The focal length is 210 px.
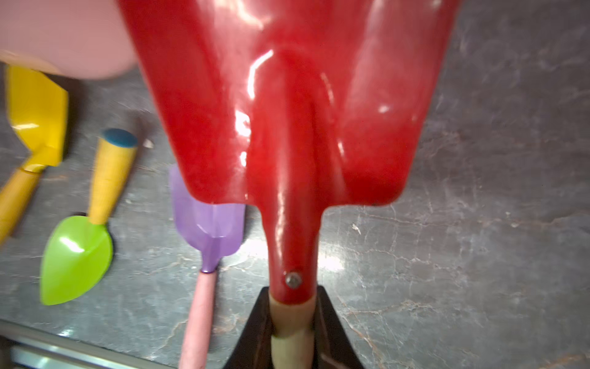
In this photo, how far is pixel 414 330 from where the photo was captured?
0.195 metres

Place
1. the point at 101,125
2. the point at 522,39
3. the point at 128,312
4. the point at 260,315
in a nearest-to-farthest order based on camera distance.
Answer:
the point at 260,315, the point at 522,39, the point at 101,125, the point at 128,312

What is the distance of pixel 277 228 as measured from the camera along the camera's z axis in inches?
2.76

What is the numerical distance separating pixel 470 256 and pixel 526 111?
0.119 m

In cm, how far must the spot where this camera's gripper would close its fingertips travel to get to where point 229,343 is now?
18.5

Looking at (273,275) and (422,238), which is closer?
(273,275)

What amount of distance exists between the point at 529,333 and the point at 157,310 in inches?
14.32

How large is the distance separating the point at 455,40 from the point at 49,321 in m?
0.519

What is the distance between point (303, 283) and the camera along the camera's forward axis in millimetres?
70

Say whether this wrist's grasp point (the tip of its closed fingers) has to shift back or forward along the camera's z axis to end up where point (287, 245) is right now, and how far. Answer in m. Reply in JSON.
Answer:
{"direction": "back", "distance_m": 0.026}

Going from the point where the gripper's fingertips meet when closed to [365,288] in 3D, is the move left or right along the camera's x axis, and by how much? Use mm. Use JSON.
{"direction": "right", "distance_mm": 70}

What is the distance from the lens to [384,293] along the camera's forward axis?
0.640 ft

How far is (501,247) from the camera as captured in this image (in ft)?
0.580

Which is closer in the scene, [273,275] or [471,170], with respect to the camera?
[273,275]

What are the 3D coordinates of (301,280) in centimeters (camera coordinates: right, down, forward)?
(0.3, 3.1, 6.9)

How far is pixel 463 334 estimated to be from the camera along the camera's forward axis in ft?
0.621

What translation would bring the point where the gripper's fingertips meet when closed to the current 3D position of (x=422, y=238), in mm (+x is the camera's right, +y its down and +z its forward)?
(117, -2, 90)

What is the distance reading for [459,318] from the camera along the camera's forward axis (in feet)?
0.617

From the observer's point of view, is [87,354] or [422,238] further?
[87,354]

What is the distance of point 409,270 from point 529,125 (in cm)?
14.5

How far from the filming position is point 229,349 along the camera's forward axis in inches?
8.87

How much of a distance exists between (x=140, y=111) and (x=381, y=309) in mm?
299

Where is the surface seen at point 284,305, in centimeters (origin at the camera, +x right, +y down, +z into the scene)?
(-0.2, 3.9, 7.0)

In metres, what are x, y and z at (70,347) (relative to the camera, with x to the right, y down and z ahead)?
(-0.276, 0.196, 0.259)

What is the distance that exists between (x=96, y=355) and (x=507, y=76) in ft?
1.653

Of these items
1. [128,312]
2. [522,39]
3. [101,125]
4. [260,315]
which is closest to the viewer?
[260,315]

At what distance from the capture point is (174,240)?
0.220 metres
